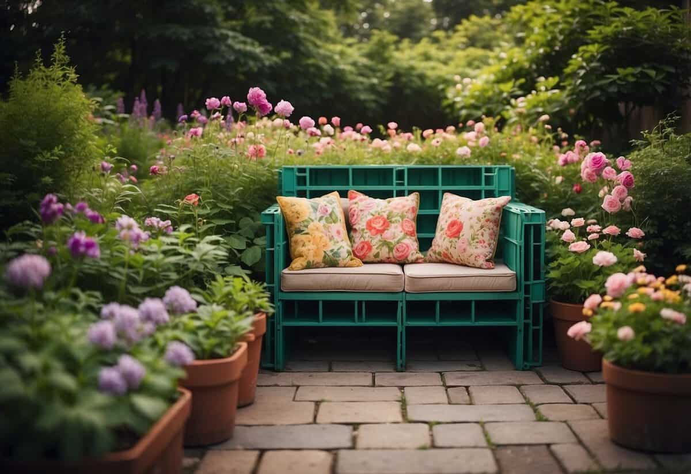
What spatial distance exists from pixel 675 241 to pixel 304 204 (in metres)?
2.23

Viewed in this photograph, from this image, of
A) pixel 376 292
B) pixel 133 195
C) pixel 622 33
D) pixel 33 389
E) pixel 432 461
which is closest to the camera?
pixel 33 389

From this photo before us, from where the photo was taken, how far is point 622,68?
5.71 meters

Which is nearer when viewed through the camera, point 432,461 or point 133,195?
point 432,461

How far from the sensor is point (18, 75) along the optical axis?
12.7ft

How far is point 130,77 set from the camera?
1130 cm

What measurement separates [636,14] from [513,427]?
166 inches

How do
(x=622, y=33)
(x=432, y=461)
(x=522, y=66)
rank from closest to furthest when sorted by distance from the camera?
(x=432, y=461)
(x=622, y=33)
(x=522, y=66)

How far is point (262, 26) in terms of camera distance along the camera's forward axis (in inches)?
460

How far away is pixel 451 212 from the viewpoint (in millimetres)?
4023

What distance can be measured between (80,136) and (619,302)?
289cm

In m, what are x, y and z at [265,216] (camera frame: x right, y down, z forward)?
(-0.44, -0.11, 3.68)

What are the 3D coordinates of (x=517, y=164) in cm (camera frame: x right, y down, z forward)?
(126, -53, 491)

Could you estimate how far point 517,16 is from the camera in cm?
721

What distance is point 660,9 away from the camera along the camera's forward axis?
239 inches

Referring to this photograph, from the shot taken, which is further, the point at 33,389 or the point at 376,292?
the point at 376,292

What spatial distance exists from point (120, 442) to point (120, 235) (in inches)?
35.9

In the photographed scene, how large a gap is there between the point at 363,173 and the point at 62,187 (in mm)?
1898

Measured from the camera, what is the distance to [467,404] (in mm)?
3174

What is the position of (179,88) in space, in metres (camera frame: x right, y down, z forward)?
(-2.96, -2.65, 12.00)

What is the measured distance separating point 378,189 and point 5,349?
9.42 ft

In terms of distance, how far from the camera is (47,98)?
3674 millimetres
